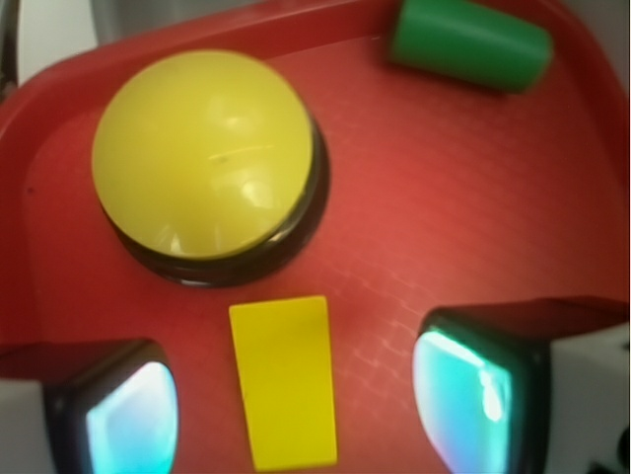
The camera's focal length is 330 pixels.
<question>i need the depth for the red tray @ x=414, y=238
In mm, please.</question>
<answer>I'd say 130 mm.</answer>
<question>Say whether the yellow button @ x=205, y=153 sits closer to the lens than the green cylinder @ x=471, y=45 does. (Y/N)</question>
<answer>Y.</answer>
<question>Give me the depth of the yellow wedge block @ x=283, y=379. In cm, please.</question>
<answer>I'd estimate 10.3 cm.</answer>
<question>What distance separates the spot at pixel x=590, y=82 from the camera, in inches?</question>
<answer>Approximately 5.6 in.</answer>
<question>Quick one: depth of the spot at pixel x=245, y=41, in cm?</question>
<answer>The depth is 13.0 cm.</answer>
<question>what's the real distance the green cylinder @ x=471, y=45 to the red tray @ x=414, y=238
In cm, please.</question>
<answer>Best guess: 7.8 cm.</answer>
